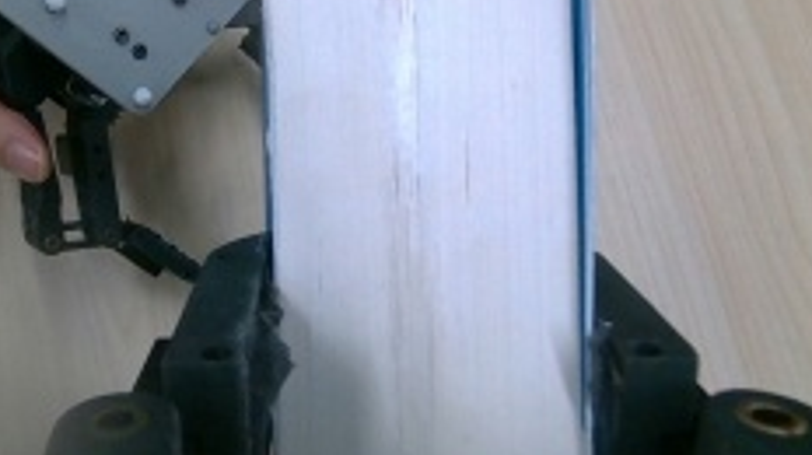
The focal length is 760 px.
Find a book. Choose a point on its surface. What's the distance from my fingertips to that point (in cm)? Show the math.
Where the fingertips would meet: at (391, 295), depth ≈ 11.2 cm
Book: at (432, 267), depth ≈ 8.3 cm
Ahead = object depth - fingertip depth = 8.3 - 11.2 = -2.9 cm
Right of the fingertips ≈ 0.2 cm
Down from the fingertips ≈ -0.5 cm
Total distance = sqrt(ahead^2 + right^2 + down^2) = sqrt((-2.9)^2 + 0.2^2 + (-0.5)^2) = 2.9 cm
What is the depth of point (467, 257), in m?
0.082
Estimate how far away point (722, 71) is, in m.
0.345
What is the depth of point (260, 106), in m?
0.355
